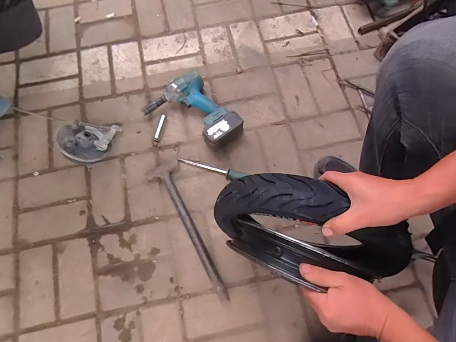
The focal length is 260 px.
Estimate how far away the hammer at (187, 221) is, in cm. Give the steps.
Edges: (160, 165), (229, 299)
True span parallel to the image plane ≈ 39.0 cm
Span in pixels = √((229 - 160)² + (299 - 165)²) = 151 px
Distance from the camera = focal length · true span / span in pixels = 260 · 39.0 / 151 = 67.2 cm
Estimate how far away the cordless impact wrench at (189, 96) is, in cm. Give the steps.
Edges: (167, 85), (225, 145)
True span parallel to the image plane ≈ 23.6 cm
Span in pixels = √((225 - 167)² + (145 - 85)²) = 83 px
Distance from the camera = focal length · true span / span in pixels = 260 · 23.6 / 83 = 73.9 cm
